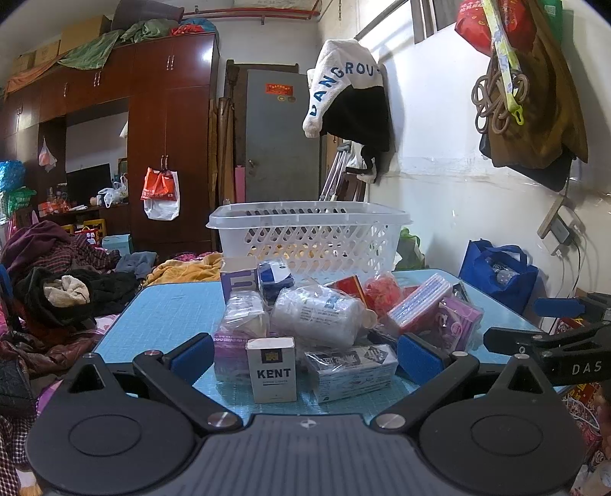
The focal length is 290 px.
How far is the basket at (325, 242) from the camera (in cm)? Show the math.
True size ≈ 25.1 cm
Edges: (221, 242), (398, 242)
Size in the image = 398 - 221 = 177 px
Distance = focal length · true size / size in the image = 290 · 25.1 / 177 = 41.1 cm
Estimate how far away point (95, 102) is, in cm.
178.0
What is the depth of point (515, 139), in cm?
43.9
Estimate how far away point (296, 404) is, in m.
0.22
